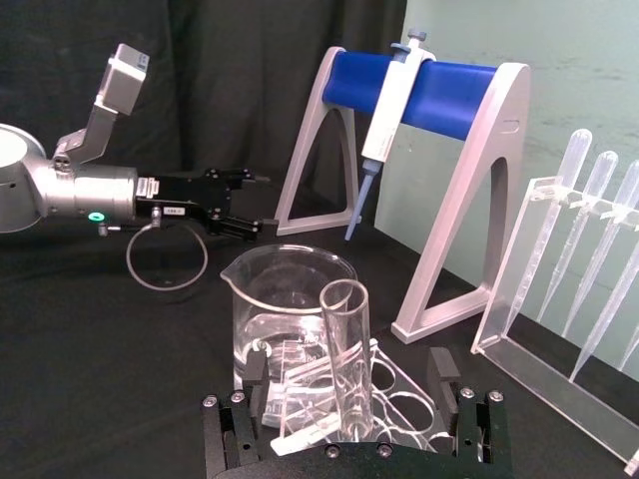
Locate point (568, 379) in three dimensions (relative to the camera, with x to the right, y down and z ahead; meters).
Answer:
(0.241, 0.135, 0.376)

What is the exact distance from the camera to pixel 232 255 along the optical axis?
545mm

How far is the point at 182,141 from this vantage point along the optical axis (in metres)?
0.832

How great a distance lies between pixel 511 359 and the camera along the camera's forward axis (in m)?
0.398

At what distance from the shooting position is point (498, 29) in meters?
0.729

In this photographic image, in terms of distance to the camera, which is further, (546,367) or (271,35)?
(271,35)

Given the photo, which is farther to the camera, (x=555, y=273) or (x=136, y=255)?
(x=136, y=255)

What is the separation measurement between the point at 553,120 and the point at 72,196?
0.731 m

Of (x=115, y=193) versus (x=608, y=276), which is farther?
(x=608, y=276)

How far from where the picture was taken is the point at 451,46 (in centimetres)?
81.5

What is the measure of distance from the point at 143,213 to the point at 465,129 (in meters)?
0.334

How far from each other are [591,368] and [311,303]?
1.009 ft

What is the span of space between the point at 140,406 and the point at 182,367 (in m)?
0.049

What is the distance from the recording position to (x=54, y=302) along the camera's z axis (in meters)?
0.417

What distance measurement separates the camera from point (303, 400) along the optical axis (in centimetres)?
28.1

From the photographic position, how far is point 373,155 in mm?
432

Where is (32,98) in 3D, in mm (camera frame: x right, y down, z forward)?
(-492, -245, 669)

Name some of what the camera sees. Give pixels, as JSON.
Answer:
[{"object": "test tube", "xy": [346, 368]}, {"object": "beaker", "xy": [284, 309]}]
